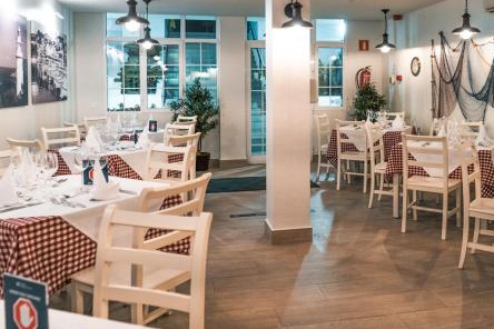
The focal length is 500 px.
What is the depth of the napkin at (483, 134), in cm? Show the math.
Edge pixels: (479, 126), (489, 146)
Real size ≈ 23.5 cm
Size in the image = √((489 - 479)² + (146 - 126)²) = 22 px
Depth = focal length · real size / size in the image = 500 · 23.5 / 22 = 534.1 cm
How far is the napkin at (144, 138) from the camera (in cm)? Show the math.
Edge pixels: (146, 125), (141, 149)
Real size ≈ 23.6 cm
Size in the image = √((146 - 141)² + (149 - 125)²) = 25 px
Depth = focal length · real size / size in the image = 500 · 23.6 / 25 = 472.0 cm
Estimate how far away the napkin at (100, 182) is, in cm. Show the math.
Edge pixels: (98, 159), (98, 201)
Real size ≈ 21.3 cm
Size in the image = 201 - 159 = 42 px
Depth = focal length · real size / size in the image = 500 · 21.3 / 42 = 253.6 cm
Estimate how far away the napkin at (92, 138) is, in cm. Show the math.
Edge pixels: (93, 126), (93, 153)
Real size ≈ 23.8 cm
Size in the image = 153 - 126 = 27 px
Depth = focal length · real size / size in the image = 500 · 23.8 / 27 = 440.7 cm
